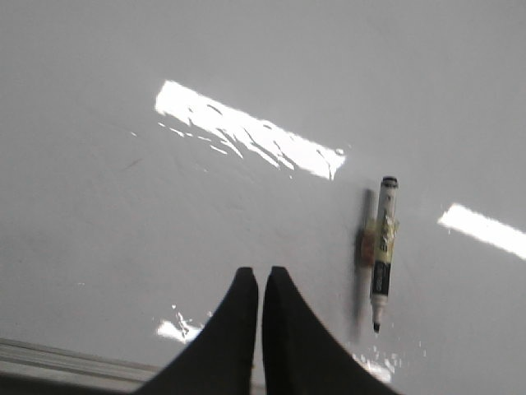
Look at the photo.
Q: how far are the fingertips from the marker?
25.6cm.
